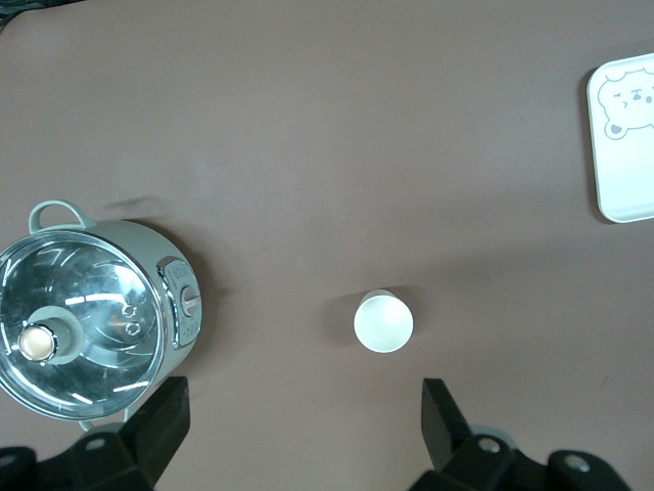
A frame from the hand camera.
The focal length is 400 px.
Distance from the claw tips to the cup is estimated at 361 millimeters.
